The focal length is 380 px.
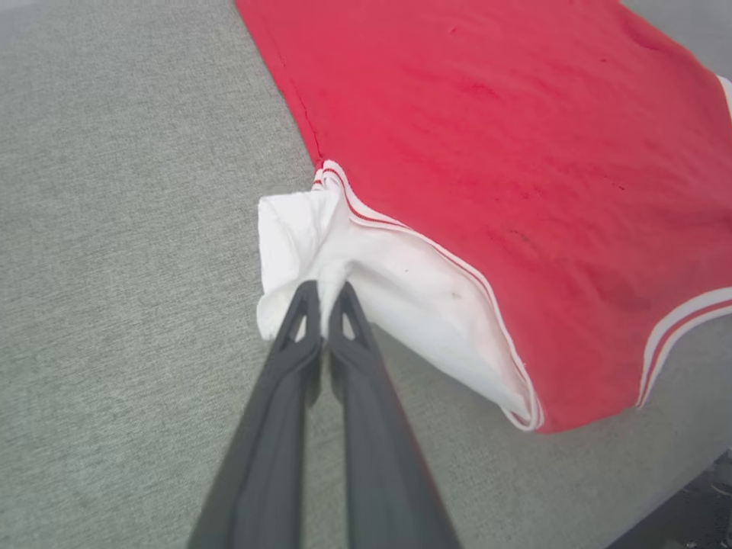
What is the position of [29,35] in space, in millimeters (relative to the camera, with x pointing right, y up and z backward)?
(-250, 178, -246)

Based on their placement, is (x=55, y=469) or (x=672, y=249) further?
(x=672, y=249)

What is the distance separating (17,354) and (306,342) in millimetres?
164

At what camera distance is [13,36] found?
24.5 cm

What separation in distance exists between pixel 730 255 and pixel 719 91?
152 millimetres

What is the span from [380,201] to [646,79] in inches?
9.97

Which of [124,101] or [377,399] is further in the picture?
[124,101]

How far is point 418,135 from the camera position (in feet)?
0.772

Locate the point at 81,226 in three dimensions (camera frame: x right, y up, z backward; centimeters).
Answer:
(-14.7, 2.5, -18.2)

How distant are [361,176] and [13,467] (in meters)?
0.213

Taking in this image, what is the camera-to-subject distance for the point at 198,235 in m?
0.189

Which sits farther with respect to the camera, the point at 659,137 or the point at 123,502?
the point at 659,137

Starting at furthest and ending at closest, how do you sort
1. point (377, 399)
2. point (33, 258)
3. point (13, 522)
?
1. point (33, 258)
2. point (13, 522)
3. point (377, 399)

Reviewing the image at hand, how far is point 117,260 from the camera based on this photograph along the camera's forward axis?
0.585 feet

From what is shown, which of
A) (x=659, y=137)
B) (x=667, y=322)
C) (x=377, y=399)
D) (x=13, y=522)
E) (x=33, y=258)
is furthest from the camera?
(x=659, y=137)

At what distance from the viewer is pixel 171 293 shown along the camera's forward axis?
0.176 metres

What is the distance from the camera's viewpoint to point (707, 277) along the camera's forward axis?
22.9 cm

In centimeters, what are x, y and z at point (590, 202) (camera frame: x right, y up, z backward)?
(13.8, 4.5, -23.2)

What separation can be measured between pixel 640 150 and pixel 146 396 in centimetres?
33.1

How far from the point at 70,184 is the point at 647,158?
360 millimetres

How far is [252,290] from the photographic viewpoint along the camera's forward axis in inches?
7.19

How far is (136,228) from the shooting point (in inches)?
7.31

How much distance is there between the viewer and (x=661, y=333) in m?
0.213
